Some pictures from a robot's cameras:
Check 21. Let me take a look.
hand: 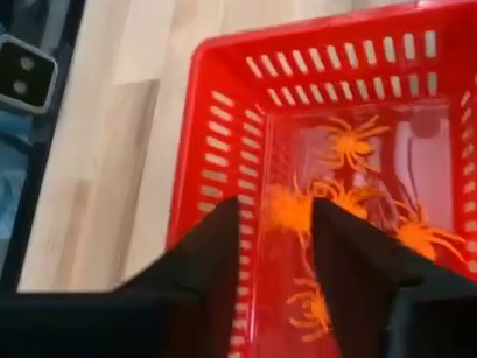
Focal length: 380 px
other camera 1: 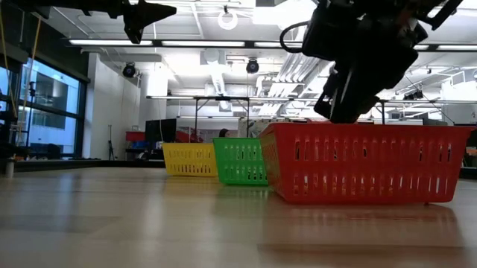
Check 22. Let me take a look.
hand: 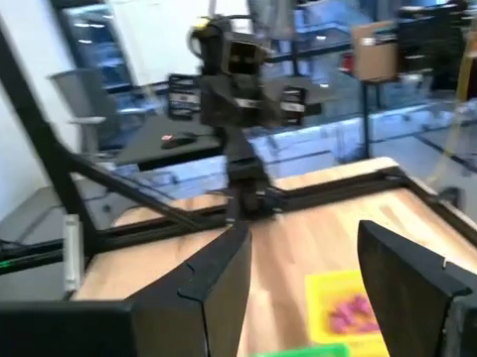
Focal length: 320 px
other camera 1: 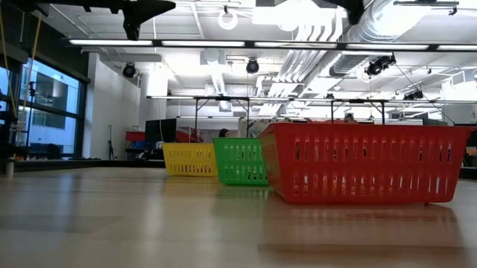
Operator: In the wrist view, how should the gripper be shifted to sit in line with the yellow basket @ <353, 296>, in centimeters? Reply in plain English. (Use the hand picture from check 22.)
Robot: You'd go 9.9 cm right and 27.4 cm down.
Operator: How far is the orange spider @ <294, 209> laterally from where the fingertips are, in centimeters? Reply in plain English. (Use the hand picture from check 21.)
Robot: Around 1.3 cm right.
